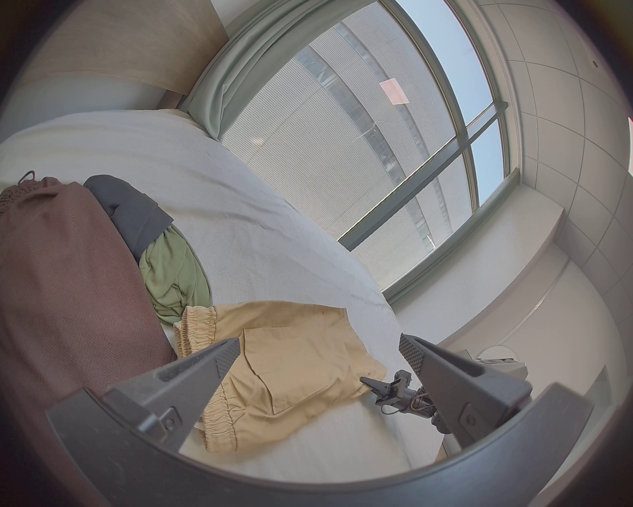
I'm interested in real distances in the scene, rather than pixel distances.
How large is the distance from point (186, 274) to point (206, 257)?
89 mm

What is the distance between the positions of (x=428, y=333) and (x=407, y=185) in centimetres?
156.6

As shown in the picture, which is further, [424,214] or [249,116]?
[424,214]

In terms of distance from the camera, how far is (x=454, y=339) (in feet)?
5.460

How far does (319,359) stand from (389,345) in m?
0.569

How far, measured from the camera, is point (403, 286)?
1881 millimetres

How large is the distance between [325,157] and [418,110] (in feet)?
2.918

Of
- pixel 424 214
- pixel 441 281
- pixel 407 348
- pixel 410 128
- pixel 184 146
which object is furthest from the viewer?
pixel 441 281

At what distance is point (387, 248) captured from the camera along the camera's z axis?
1.672 meters

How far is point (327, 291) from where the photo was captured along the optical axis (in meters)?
0.595

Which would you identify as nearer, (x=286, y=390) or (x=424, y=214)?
(x=286, y=390)

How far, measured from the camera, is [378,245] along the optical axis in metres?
1.624

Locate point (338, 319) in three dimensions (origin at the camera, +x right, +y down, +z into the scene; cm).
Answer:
(6.5, 19.3, 48.8)

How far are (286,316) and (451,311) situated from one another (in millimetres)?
2025

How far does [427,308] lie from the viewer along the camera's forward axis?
1704mm

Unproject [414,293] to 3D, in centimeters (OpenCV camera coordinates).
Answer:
(118.5, 48.0, 187.2)

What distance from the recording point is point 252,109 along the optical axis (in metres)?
0.783

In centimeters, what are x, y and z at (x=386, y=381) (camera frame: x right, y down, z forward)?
(22.4, 40.9, 44.4)

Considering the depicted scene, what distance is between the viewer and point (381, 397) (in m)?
0.317

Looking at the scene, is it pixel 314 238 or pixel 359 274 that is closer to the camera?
pixel 314 238

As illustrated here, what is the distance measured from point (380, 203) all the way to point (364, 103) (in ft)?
2.667

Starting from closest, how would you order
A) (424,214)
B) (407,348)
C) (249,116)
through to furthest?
1. (407,348)
2. (249,116)
3. (424,214)

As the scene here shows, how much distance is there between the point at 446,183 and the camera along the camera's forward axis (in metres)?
1.351
